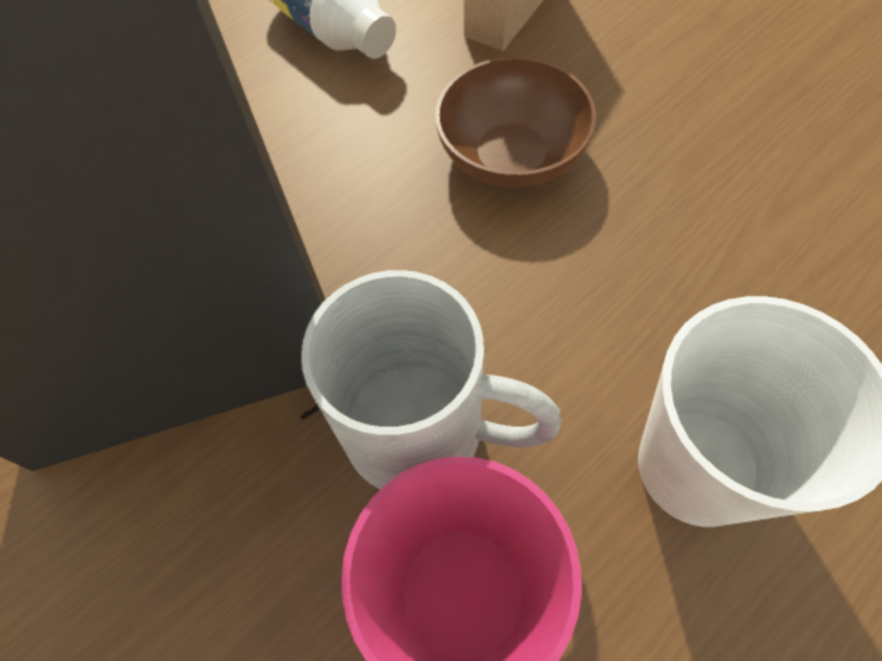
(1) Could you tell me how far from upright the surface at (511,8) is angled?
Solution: 0 deg
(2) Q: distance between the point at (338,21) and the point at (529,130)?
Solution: 151mm
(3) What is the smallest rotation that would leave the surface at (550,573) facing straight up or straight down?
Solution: 80 deg
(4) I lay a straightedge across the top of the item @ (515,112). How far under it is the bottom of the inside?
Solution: 32mm
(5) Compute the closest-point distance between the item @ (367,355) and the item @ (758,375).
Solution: 38mm
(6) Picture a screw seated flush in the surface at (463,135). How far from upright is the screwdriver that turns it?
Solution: 35 deg
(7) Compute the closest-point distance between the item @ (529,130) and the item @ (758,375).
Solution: 145mm
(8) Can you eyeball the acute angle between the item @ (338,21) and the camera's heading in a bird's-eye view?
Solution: 39 deg
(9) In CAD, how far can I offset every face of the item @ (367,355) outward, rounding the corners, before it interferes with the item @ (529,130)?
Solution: 116mm
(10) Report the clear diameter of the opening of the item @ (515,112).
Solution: 94mm
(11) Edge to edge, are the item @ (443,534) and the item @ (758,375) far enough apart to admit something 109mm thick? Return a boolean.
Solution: False
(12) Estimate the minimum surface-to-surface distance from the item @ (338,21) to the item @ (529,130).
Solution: 71mm
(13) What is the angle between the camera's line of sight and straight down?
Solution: 27 deg
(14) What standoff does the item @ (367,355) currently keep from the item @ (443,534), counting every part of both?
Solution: 6mm
